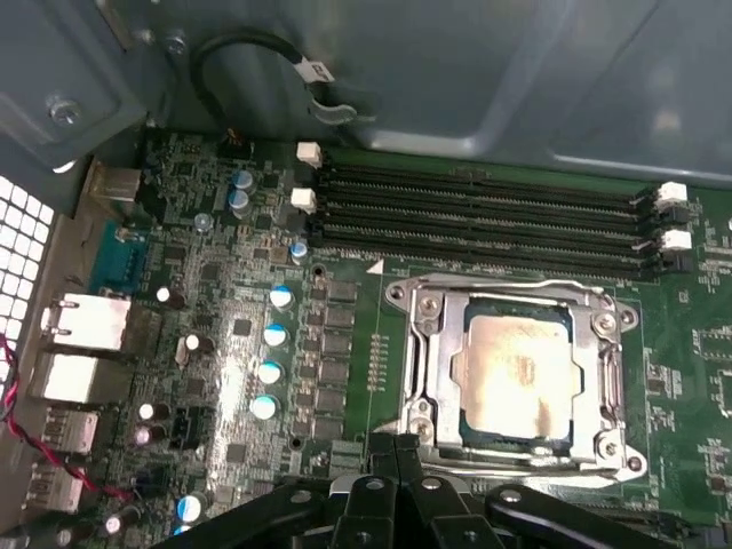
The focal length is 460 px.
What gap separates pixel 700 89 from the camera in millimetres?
147

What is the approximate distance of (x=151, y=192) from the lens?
176mm

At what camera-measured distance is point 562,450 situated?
0.16 m

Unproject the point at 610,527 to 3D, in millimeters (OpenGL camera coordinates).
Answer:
(51, -52, -93)

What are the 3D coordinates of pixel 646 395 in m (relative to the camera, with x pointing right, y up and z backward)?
(0.111, -0.045, -0.176)

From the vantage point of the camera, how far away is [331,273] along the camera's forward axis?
0.18 m

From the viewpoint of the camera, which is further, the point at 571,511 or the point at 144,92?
the point at 144,92

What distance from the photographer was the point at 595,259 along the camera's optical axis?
0.613ft

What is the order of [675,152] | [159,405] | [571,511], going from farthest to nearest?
[675,152] > [159,405] > [571,511]

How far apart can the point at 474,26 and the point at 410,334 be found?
106 mm

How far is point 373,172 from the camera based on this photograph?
0.19m

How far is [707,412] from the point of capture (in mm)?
175

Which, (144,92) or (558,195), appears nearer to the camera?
(144,92)

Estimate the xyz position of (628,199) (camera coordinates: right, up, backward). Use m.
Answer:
(0.113, 0.034, -0.192)

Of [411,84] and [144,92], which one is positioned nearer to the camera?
[144,92]

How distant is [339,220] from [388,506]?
114 mm

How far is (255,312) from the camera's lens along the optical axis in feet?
0.58

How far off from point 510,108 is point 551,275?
0.224ft

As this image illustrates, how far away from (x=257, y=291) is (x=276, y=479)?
0.231ft

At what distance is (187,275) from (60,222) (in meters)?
0.05

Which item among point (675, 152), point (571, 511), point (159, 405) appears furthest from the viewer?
point (675, 152)

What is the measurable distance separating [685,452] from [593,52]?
0.15m

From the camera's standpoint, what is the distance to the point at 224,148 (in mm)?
196
